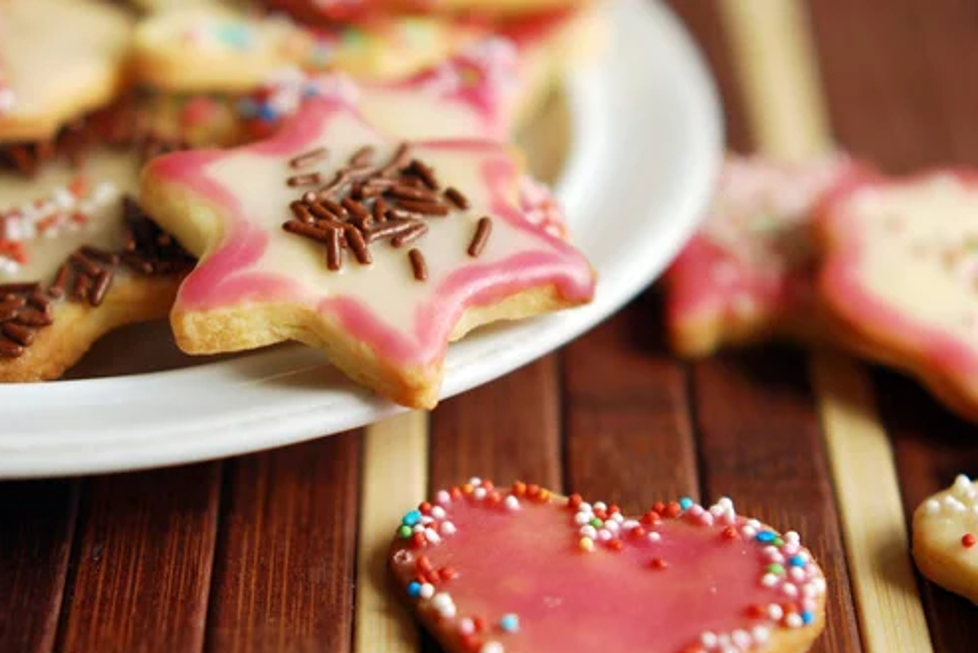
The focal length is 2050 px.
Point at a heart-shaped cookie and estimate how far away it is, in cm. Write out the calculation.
Position in the image: (606, 610)
Edge pixels: (403, 590), (820, 626)
Span in pixels = sqrt((820 - 403)^2 + (626 - 590)^2) = 419 px
True span: about 5.3 cm
Distance = focal length * true span / span in pixels = 2050 * 5.3 / 419 = 25.9 cm
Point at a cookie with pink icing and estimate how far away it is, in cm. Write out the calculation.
Position in the image: (358, 247)
Edge pixels: (147, 211), (592, 274)
Span in pixels = sqrt((592 - 147)^2 + (274 - 211)^2) = 449 px
True span: about 6.0 cm
Distance = focal length * true span / span in pixels = 2050 * 6.0 / 449 = 27.4 cm
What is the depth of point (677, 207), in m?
0.31
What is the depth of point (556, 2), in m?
0.33
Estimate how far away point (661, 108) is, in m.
0.34
